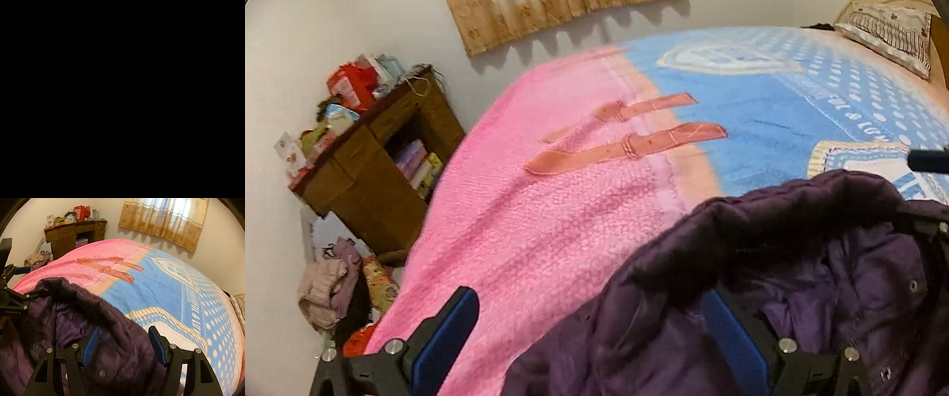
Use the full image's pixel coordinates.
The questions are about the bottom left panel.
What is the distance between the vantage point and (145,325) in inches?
8.70

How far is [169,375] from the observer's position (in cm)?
4.2

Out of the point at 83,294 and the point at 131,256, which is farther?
the point at 131,256

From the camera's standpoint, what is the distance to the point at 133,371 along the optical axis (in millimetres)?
123

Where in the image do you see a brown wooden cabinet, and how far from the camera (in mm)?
(64, 237), 887 mm

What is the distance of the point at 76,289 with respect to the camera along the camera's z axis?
0.15m

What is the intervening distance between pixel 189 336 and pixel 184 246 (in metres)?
1.51

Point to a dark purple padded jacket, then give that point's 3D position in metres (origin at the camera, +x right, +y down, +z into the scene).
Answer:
[69, 320], at (-0.110, 0.035, 0.167)

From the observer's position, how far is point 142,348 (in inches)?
5.76

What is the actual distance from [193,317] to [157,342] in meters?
0.28

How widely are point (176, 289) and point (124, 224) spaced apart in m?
1.64

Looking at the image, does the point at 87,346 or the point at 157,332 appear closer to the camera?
the point at 87,346

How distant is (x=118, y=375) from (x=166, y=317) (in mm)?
197

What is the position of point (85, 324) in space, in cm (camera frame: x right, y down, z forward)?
(-7.2, 4.2, 16.7)

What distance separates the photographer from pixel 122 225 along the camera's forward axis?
1282 mm

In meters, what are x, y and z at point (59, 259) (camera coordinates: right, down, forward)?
(-0.322, -0.221, 0.362)

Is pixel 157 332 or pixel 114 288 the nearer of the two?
pixel 157 332

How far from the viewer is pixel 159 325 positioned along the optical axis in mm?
225

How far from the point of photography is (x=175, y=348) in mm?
65
